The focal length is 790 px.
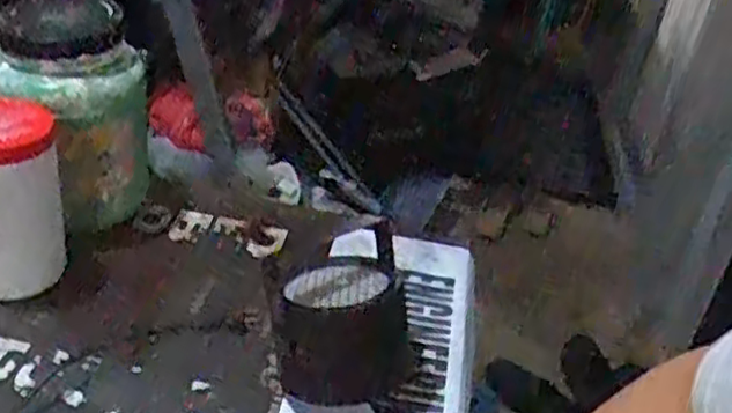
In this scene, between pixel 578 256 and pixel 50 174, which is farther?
pixel 50 174

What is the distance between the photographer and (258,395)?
2.218 ft

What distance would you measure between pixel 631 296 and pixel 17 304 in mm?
550

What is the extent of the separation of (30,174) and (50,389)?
19.0 cm

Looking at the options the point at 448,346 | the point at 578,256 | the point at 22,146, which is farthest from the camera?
the point at 448,346

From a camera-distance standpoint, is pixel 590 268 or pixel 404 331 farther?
pixel 404 331

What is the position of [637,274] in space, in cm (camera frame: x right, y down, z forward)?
(20.1, 5.0, 59.6)

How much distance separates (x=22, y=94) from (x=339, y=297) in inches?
14.45

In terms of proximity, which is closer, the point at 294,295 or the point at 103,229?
the point at 294,295

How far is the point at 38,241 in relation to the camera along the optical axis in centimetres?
72.3

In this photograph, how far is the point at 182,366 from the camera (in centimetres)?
70.7

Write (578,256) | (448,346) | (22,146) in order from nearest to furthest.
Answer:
(578,256)
(22,146)
(448,346)

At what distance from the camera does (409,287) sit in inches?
32.93

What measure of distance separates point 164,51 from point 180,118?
24.3 centimetres

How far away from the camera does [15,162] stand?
683 millimetres

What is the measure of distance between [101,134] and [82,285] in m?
0.15

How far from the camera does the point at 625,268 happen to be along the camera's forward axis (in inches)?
23.46

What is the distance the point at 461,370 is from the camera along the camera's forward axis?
0.71 m

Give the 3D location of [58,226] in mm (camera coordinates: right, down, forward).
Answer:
(-293, 19, 742)

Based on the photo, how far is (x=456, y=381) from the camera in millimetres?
706

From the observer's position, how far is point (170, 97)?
7.408ft

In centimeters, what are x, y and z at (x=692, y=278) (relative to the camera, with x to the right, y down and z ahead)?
(23.6, 5.2, 58.6)

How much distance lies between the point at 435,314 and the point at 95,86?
1.321 feet
